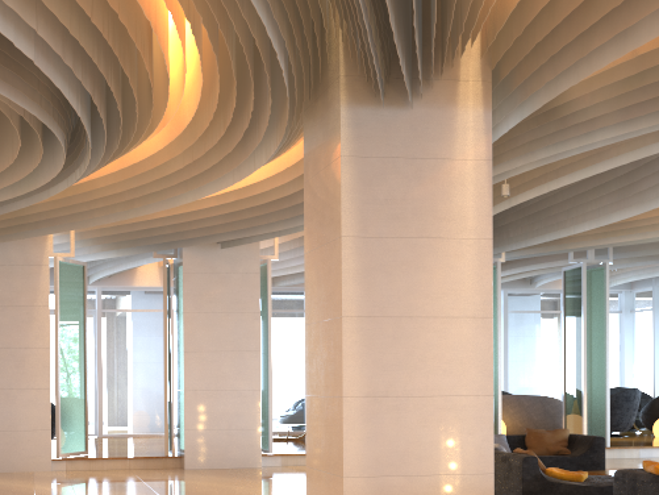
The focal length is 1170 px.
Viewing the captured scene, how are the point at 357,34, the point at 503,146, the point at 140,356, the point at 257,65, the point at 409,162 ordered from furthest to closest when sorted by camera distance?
1. the point at 140,356
2. the point at 503,146
3. the point at 257,65
4. the point at 409,162
5. the point at 357,34

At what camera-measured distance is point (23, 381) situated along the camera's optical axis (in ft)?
58.9

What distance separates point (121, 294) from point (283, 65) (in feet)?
59.9

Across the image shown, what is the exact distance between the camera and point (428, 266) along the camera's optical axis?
30.7ft

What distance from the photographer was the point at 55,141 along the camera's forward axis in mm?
11953

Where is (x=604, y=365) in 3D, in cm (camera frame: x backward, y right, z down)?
(-2056, 477, 206)

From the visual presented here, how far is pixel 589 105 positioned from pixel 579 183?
5314 mm

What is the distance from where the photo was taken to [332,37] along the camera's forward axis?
960 cm

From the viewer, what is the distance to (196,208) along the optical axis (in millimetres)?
16728

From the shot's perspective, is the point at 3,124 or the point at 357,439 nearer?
the point at 357,439

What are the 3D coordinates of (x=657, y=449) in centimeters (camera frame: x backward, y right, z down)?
(-2054, 572, 354)

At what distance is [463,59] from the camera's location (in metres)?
9.61

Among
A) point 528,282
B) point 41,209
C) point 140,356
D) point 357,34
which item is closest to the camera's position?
point 357,34

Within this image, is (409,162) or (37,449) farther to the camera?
(37,449)

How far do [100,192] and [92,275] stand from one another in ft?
31.3

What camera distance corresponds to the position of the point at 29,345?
18.0m

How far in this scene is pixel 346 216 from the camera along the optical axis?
9.22m

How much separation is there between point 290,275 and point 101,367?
4.62 metres

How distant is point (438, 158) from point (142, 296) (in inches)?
680

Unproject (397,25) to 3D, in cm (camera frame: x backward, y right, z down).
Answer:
(-785, 43, -142)

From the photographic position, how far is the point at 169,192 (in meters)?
14.0

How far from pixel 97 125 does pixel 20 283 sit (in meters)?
7.01

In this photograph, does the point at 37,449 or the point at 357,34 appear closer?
the point at 357,34
